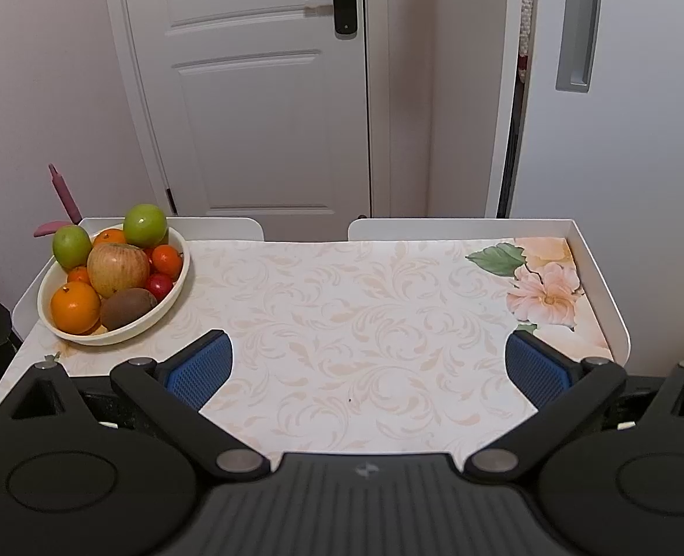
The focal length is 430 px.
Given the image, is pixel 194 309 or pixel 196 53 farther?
pixel 196 53

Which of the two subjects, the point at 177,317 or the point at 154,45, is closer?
the point at 177,317

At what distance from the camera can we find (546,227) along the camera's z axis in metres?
0.484

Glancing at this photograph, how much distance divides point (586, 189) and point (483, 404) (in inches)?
14.16

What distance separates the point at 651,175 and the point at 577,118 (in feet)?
0.546

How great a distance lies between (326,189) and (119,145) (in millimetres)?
750

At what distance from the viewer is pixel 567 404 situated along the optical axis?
71 millimetres

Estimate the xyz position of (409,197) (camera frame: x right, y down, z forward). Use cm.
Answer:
(23.6, -28.3, 149.4)

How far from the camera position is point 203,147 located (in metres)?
1.418

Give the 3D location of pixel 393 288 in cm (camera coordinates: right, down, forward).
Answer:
(5.6, 1.1, 47.0)

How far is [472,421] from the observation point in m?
0.344

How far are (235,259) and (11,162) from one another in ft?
2.577

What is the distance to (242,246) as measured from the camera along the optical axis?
1.746 feet

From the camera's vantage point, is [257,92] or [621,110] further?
[257,92]

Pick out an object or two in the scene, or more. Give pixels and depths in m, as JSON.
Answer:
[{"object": "large apple", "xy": [118, 269], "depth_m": 0.421}, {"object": "cream bowl", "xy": [152, 319], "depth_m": 0.414}, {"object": "table", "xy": [360, 317], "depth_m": 0.441}]

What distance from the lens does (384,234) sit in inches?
20.18

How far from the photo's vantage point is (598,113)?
0.449 meters

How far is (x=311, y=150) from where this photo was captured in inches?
54.99
